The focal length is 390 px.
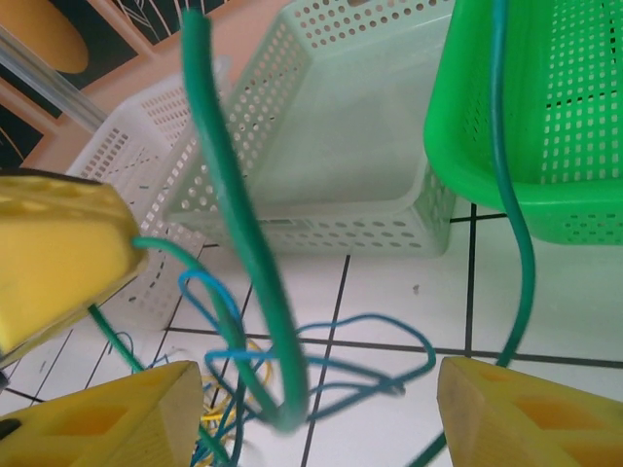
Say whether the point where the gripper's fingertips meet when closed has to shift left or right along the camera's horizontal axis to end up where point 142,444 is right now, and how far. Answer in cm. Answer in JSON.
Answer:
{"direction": "left", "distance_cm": 3.1}

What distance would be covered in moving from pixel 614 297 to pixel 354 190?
8.33 inches

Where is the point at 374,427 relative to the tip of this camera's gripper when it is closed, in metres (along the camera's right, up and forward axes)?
(0.038, -0.085, 0.148)

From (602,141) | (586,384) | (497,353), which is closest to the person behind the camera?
(586,384)

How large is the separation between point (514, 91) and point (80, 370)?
52.6cm

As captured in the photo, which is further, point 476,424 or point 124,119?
point 124,119

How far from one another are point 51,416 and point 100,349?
44.2cm

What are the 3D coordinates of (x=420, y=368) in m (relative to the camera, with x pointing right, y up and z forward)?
(0.070, -0.084, 0.245)

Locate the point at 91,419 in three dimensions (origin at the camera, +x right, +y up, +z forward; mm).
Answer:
(-41, -34, 72)

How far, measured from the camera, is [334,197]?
370 millimetres

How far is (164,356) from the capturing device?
38.0 centimetres

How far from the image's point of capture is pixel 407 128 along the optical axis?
1.201ft

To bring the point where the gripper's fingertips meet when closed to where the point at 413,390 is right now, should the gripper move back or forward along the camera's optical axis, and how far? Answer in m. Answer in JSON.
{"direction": "forward", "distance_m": 0.147}

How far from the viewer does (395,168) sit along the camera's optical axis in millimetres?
347

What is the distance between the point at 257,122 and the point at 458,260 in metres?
0.291

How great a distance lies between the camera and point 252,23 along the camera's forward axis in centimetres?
55.7

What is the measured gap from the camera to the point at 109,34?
0.643 m

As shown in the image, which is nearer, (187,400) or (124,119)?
(187,400)

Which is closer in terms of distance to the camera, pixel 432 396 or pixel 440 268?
pixel 432 396

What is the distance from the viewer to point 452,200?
289 mm

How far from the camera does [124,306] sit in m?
0.345

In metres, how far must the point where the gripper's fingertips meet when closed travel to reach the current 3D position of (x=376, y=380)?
0.178

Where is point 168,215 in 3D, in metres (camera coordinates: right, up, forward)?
(-0.132, 0.021, 0.356)

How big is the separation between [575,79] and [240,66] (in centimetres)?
48.7

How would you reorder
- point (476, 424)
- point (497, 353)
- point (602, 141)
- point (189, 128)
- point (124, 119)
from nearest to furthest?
point (476, 424) → point (497, 353) → point (602, 141) → point (189, 128) → point (124, 119)

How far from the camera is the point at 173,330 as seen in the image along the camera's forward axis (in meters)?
0.395

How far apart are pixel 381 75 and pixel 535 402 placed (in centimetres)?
42.5
